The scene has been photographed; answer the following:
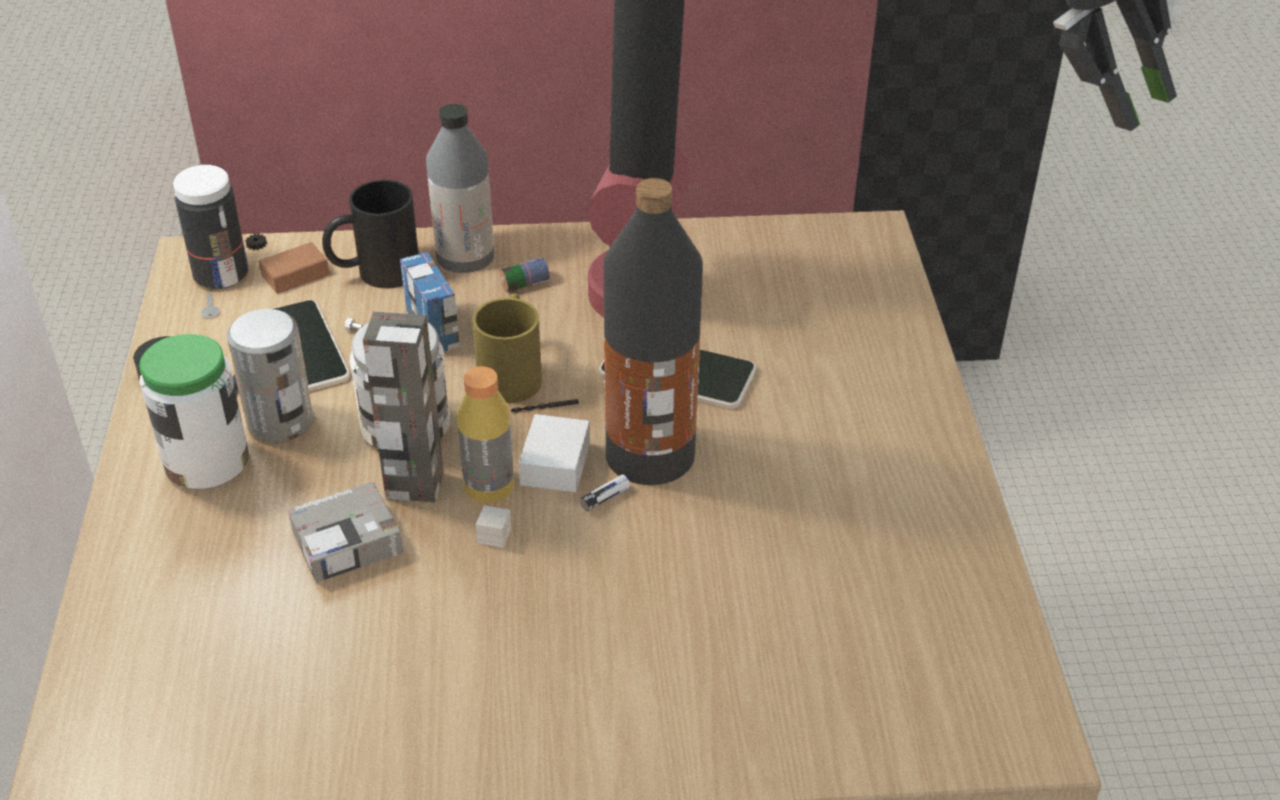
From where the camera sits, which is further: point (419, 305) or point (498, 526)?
point (419, 305)

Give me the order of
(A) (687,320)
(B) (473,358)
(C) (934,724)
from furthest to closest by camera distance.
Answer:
1. (B) (473,358)
2. (A) (687,320)
3. (C) (934,724)

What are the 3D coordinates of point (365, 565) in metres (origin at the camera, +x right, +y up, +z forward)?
(-0.249, -0.150, 1.411)

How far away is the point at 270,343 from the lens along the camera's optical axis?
1456 mm

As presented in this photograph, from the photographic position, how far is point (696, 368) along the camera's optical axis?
4.693 ft

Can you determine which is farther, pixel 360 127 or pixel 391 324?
pixel 360 127

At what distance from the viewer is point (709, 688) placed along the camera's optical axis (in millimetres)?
1311

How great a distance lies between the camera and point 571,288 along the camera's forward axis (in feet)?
5.648

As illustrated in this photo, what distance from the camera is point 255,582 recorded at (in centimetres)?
139.6

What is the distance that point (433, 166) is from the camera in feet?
5.449

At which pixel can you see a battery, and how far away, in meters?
(604,493), 1.465 meters

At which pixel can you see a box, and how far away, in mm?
(554, 453), 1478 mm

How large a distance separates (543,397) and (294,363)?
255 mm

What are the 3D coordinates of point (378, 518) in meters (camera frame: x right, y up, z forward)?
(-0.238, -0.108, 1.417)

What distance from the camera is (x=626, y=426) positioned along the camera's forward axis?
1.449m

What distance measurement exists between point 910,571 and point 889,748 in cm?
19.8

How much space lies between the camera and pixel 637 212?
1.327m

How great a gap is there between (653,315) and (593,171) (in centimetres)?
80.5

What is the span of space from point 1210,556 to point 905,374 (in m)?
1.225
